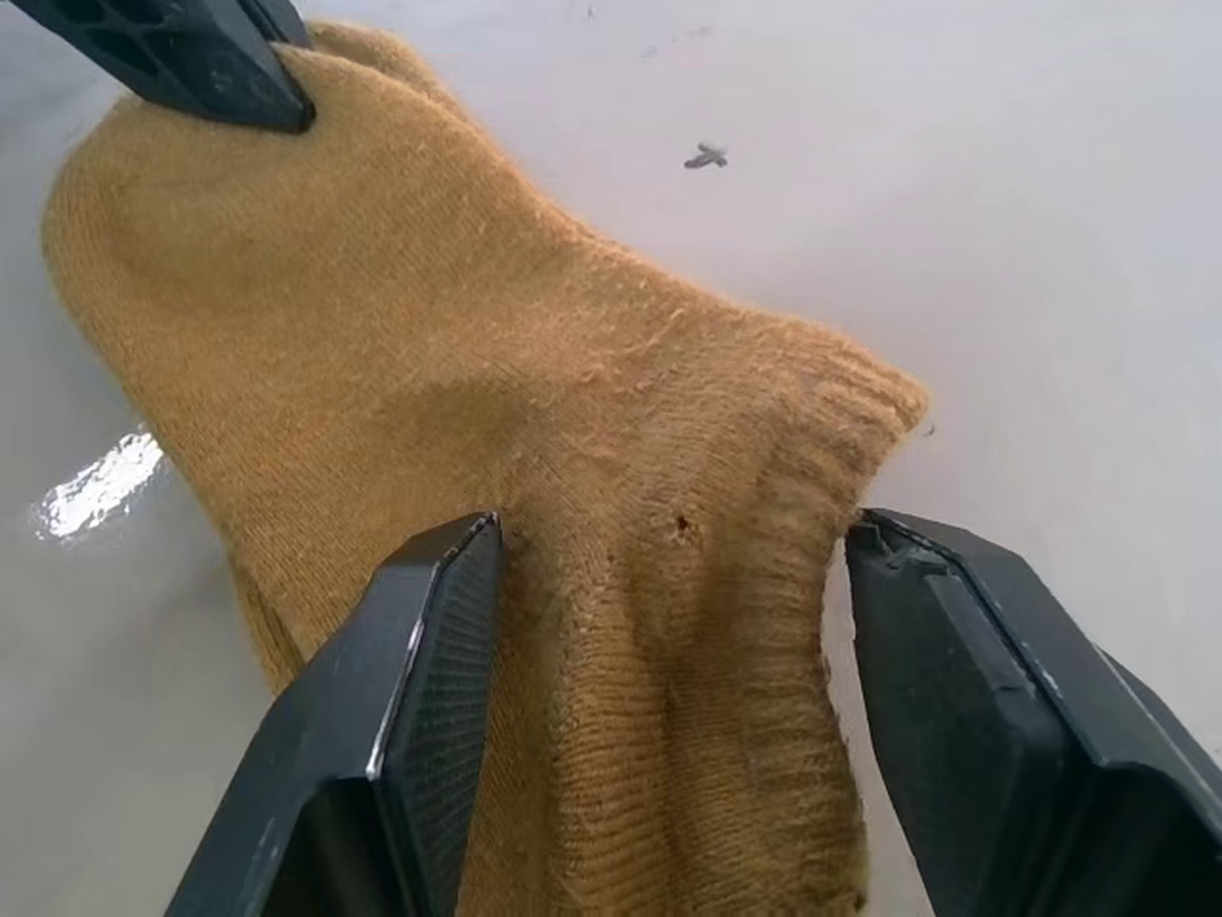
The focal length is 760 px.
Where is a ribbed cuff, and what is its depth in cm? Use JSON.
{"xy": [787, 593], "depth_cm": 8.8}
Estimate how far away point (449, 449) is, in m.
0.110
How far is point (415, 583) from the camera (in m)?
0.074
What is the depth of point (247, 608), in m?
0.109
